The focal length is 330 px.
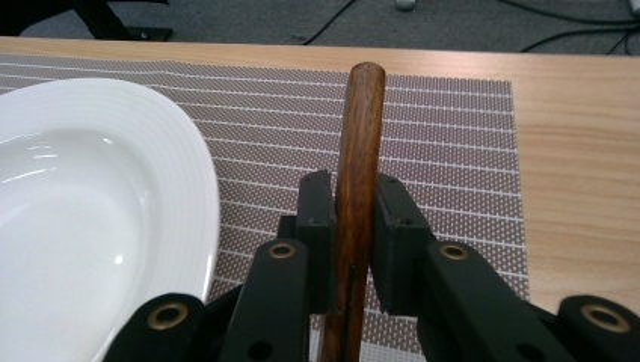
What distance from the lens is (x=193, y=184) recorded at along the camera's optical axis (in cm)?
13.9

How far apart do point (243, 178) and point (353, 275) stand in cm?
10.8

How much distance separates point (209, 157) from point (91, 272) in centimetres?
8.1

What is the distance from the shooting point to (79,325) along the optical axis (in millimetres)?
142

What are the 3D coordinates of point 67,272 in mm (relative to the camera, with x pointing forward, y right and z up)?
(156, -121, -44)

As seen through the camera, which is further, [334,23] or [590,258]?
[334,23]

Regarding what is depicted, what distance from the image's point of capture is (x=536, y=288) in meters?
0.131

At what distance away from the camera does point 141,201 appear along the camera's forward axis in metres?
0.162

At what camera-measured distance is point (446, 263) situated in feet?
0.217

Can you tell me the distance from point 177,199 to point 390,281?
0.101 meters

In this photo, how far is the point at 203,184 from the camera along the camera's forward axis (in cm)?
13.7

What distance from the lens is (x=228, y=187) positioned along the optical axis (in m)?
0.176

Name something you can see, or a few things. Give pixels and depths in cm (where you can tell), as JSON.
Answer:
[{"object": "placemat", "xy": [444, 151], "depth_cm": 17.0}, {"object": "plate", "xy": [92, 198], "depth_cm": 17.5}, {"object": "brown wooden utensil handle", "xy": [360, 136]}]

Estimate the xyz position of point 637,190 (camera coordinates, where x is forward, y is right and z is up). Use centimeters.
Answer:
(14.7, 14.3, -0.5)

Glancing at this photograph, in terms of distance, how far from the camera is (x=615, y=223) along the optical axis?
0.461 feet

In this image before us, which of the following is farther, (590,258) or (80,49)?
(80,49)

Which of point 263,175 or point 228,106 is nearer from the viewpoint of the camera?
point 263,175

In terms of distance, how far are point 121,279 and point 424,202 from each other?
0.146 meters
